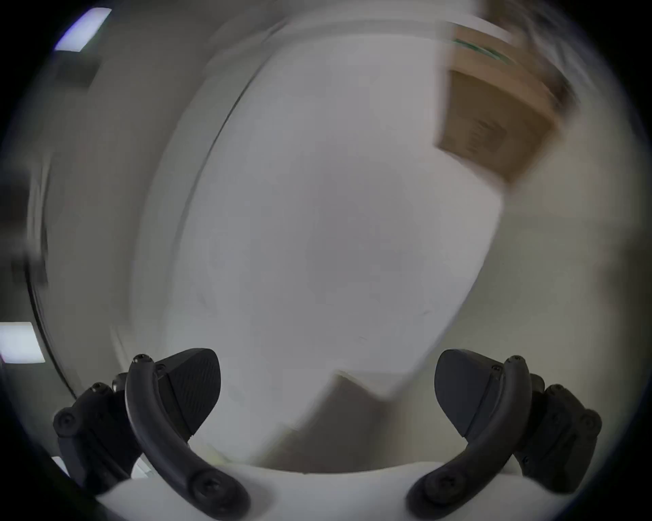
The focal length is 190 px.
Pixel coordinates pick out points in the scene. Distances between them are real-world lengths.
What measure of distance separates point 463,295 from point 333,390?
35.44 inches

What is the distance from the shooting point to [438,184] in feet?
3.087

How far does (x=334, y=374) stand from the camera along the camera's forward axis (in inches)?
46.34

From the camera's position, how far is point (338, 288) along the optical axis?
3.847 ft

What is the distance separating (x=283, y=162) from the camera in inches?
52.47

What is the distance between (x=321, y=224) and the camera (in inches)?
47.73

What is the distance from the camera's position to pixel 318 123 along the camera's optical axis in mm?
1222

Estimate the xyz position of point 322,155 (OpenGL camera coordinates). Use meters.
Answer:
(-0.029, 0.735, -1.211)

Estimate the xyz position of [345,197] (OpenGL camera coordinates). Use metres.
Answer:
(0.120, 0.399, -1.153)

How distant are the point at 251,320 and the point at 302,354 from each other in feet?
1.635

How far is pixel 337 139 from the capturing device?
3.831ft

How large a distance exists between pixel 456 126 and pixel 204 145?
2422 mm

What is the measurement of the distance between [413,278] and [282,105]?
1.790 metres

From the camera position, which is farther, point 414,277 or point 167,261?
point 167,261

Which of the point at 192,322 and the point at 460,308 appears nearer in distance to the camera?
the point at 460,308

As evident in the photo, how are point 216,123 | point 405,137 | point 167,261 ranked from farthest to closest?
point 167,261 → point 216,123 → point 405,137

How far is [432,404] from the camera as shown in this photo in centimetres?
54.2

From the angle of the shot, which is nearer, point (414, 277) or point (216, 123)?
point (414, 277)

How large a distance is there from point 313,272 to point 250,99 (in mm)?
2039

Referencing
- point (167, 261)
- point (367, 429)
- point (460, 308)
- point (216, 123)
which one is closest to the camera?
point (367, 429)

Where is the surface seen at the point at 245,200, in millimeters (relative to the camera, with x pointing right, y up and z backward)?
(-670, 506, -1468)

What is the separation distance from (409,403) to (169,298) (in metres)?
2.824

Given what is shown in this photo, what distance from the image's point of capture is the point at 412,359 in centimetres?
99.4
